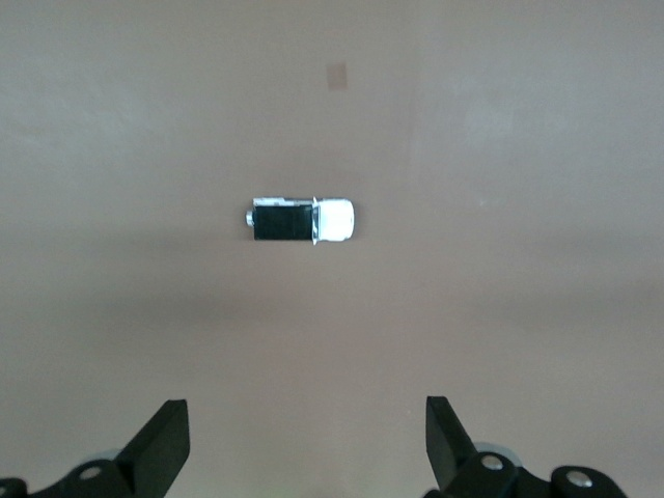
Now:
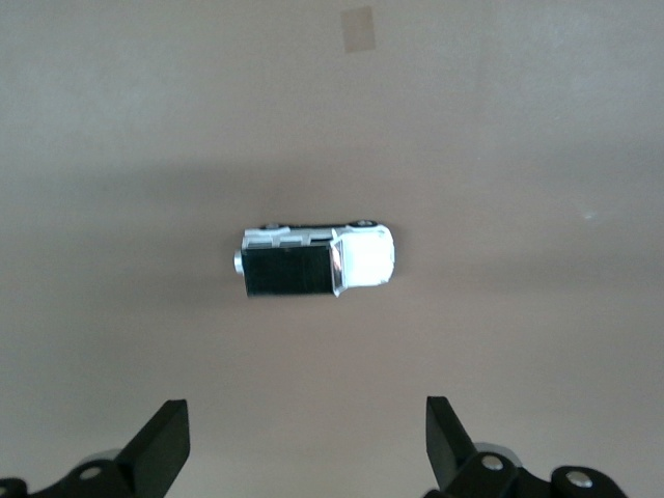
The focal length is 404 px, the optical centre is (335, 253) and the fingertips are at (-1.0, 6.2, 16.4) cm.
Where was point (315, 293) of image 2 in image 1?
[300, 240]
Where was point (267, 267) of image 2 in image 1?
[269, 218]
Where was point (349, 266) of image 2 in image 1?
[323, 224]
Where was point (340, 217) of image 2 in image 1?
[318, 194]
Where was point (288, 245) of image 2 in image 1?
[284, 205]
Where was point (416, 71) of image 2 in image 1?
[372, 104]
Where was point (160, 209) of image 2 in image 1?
[193, 181]
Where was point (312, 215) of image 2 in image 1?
[299, 192]
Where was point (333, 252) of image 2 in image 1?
[314, 212]
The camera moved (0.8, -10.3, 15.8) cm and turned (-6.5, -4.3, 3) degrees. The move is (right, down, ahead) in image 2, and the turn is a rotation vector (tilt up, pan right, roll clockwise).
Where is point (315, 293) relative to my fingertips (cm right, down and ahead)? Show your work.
Same point in image 1: (300, 240)
Lens distortion: small
Corrected for the turn = (300, 240) rotated by (6.5, 4.3, -3) degrees = (328, 195)
Shift in y = 195 - 293 = -98 px
Pixels from centre = 195 - 253 = -58 px
Depth = (focal length × move down - pixels from centre × move ahead) / shift = (404 × (-10.3) - (-58) × 15.8) / (-98) = (-4161.2 - (-916.4)) / (-98) = -3244.8 / (-98) = 33.1 cm
Right of the camera = (x - centre x) × depth / focal length = (315 - 335) × 33.1 / 404 = -1.6 cm
Down from the camera = (y - centre y) × depth / focal length = (293 - 253) × 33.1 / 404 = 3.3 cm
Offset = (right, down, depth) - fingertips = (-1.6, 3.3, 33.1) - (-1.0, 6.2, 16.4) = (-0.6, -2.9, 16.7) cm
Is that point where the fingertips would close? no
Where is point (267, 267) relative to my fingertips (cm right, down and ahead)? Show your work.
Same point in image 1: (269, 218)
Lens distortion: small
Corrected for the turn = (269, 218) rotated by (6.5, 4.3, -3) degrees = (296, 174)
Shift in y = 174 - 267 = -93 px
Pixels from centre = 174 - 253 = -79 px
Depth = (focal length × move down - pixels from centre × move ahead) / shift = (404 × (-10.3) - (-79) × 15.8) / (-93) = (-4161.2 - (-1248.2)) / (-93) = -2913 / (-93) = 31.3 cm
Right of the camera = (x - centre x) × depth / focal length = (267 - 335) × 31.3 / 404 = -5.3 cm
Down from the camera = (y - centre y) × depth / focal length = (267 - 253) × 31.3 / 404 = 1.1 cm
Offset = (right, down, depth) - fingertips = (-5.3, 1.1, 31.3) - (-1.0, 6.2, 16.4) = (-4.3, -5.1, 14.9) cm
Is that point where the fingertips would close? no
